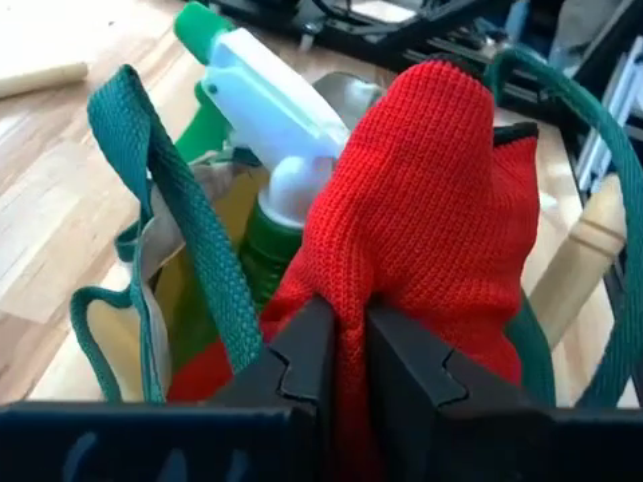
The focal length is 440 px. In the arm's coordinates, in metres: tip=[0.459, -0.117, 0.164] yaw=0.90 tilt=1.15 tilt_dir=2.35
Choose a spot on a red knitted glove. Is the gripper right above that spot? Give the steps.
Red knitted glove: pixel (429, 201)
Going straight down, the gripper lands at: (344, 321)
Gap right in the image ≈ 0.010 m
Gap up in the image ≈ 0.013 m
Image right, in the arm's axes = (cos(yaw), sin(yaw)) = (cos(0.90), sin(0.90)) = (0.622, 0.783)
Image up, in the arm's axes = (-sin(yaw), cos(yaw)) = (-0.783, 0.622)
Move = gap right × image right + gap up × image up = 0.010 × (0.622, 0.783) + 0.013 × (-0.783, 0.622) = (-0.004, 0.016) m
Goal = tip + move = (0.459, -0.117) + (-0.004, 0.016) = (0.455, -0.101) m
Length of the move = √((-0.004)² + 0.016²) = 0.016 m
Lined up (within 0.02 m)? 0.016 < 0.02, so yes
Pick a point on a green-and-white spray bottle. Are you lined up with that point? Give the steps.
Green-and-white spray bottle: pixel (261, 114)
Going straight down, the gripper lands at: (344, 321)
Gap right in the image ≈ -0.029 m
Gap up in the image ≈ 0.075 m
Image right, in the arm's axes = (cos(yaw), sin(yaw)) = (cos(0.90), sin(0.90)) = (0.622, 0.783)
Image up, in the arm's axes = (-sin(yaw), cos(yaw)) = (-0.783, 0.622)
Move = gap right × image right + gap up × image up = -0.029 × (0.622, 0.783) + 0.075 × (-0.783, 0.622) = (-0.077, 0.024) m
Goal = tip + move = (0.459, -0.117) + (-0.077, 0.024) = (0.382, -0.093) m
Length of the move = √((-0.077)² + 0.024²) = 0.081 m
Lined up (within 0.02 m)? 0.081 ≥ 0.02, so no
